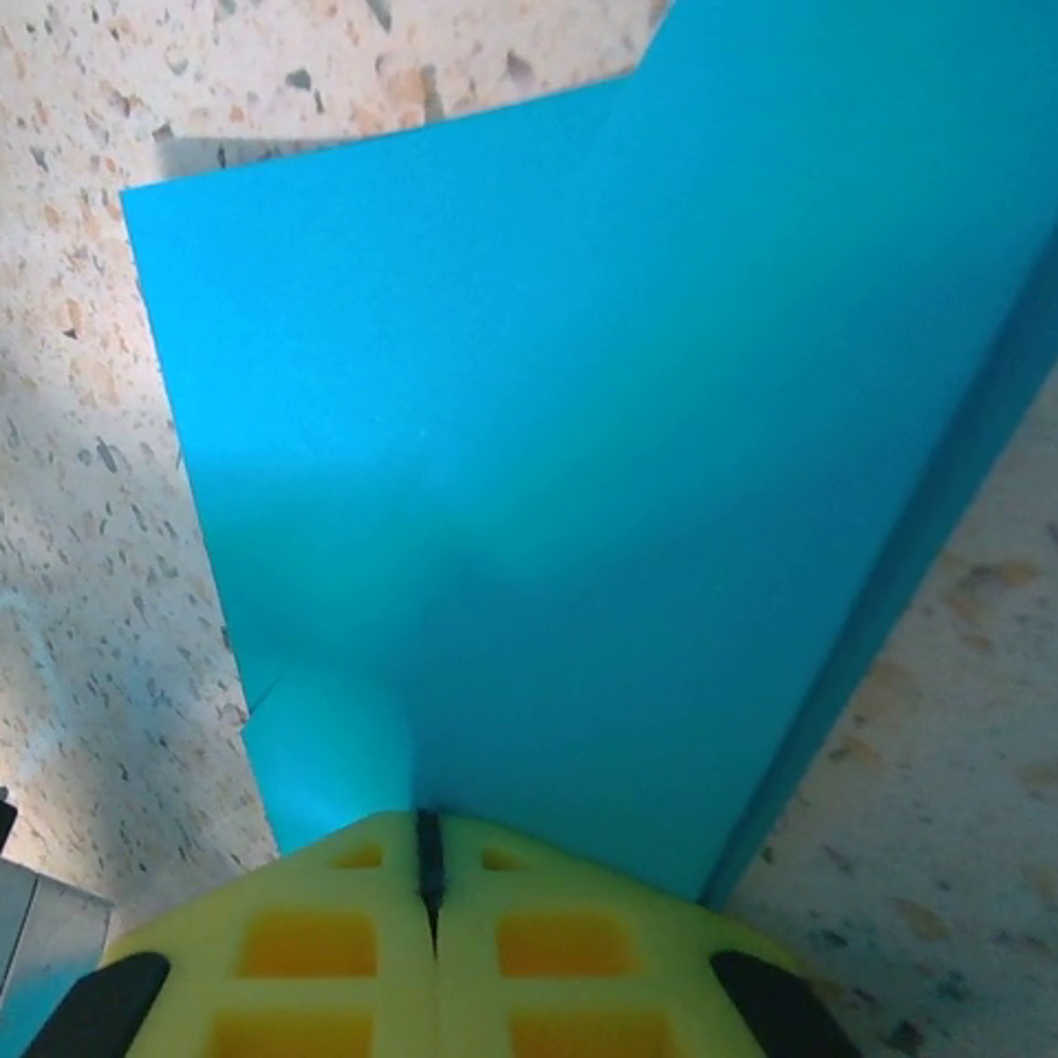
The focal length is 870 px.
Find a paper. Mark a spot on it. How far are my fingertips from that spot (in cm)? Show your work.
Where the fingertips would meet: at (439, 858), depth ≈ 9.3 cm
Paper: at (600, 441), depth ≈ 6.5 cm
Ahead = object depth - fingertip depth = 6.5 - 9.3 = -2.8 cm
Right of the fingertips ≈ 1.2 cm
Down from the fingertips ≈ -4.2 cm
Straight-line distance = sqrt(ahead^2 + right^2 + down^2) = sqrt((-2.8)^2 + 1.2^2 + (-4.2)^2) = 5.2 cm
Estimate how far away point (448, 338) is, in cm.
7.1
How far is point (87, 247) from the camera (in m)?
0.101
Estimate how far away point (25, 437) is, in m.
0.128
